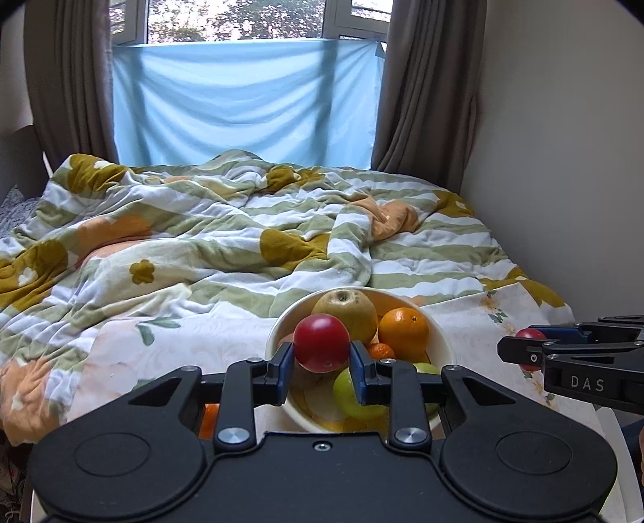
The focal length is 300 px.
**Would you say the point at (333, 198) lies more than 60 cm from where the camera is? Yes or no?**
yes

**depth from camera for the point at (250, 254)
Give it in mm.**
Around 699 mm.

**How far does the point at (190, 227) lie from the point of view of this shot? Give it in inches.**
Roughly 30.7 in.

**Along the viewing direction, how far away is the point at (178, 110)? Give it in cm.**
It's about 114.3 cm away.

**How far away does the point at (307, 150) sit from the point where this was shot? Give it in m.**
1.393 m.

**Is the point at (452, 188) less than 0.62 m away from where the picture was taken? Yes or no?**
no

